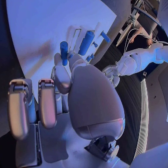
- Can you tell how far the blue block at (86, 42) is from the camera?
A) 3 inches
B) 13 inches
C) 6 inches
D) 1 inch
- C
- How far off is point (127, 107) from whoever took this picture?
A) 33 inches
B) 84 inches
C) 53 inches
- C
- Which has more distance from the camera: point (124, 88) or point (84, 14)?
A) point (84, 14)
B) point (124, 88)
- B
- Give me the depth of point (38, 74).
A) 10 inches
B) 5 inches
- B
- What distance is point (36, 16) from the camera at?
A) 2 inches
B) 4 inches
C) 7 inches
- A
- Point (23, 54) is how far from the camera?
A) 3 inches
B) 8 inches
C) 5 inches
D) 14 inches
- A
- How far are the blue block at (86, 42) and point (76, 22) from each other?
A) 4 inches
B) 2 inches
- B
